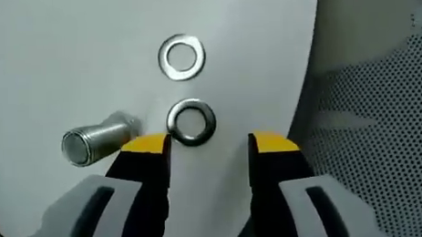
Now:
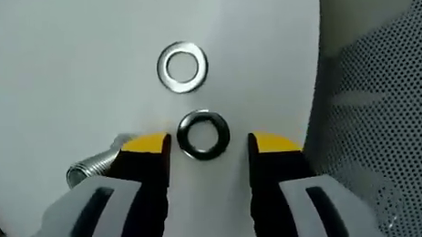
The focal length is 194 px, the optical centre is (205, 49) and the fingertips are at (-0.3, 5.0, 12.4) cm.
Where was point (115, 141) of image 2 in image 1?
[111, 117]
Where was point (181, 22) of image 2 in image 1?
[186, 17]
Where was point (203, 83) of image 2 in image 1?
[199, 74]
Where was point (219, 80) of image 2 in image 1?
[215, 74]
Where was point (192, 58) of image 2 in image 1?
[192, 50]
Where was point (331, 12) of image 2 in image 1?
[324, 32]
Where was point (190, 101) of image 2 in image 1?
[184, 89]
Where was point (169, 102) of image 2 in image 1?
[165, 88]
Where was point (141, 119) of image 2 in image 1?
[137, 102]
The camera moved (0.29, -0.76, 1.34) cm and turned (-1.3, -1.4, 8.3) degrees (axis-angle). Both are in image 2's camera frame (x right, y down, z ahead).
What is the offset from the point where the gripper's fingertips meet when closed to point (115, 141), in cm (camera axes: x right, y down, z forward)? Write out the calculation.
Same point in image 1: (111, 117)
Lens distortion: too large to triangulate
Estimated depth ≈ 11.6 cm
Right of the camera ≈ -6.4 cm
Down from the camera ≈ 6.6 cm
Offset = (right, down, depth) - fingertips = (-6.4, 6.6, 11.6) - (-0.3, 5.0, 12.4) = (-6.1, 1.6, -0.8) cm
Between the fingers? no
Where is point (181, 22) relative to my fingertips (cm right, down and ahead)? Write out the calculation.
Same point in image 1: (186, 17)
Lens distortion: small
Corrected for the turn = (186, 17) rotated by (1.3, 1.4, -8.3) degrees = (186, 15)
Shift in y = 15 - 22 = -7 px, too small to triangulate
Estimated depth ≈ 15.1 cm
Right of the camera = (x - centre x) · depth / focal length = (181 - 205) · 15.1 / 194 = -1.9 cm
Down from the camera = (y - centre y) · depth / focal length = (22 - 49) · 15.1 / 194 = -2.1 cm
Offset = (right, down, depth) - fingertips = (-1.9, -2.1, 15.1) - (-0.3, 5.0, 12.4) = (-1.6, -7.1, 2.7) cm
Between the fingers? no
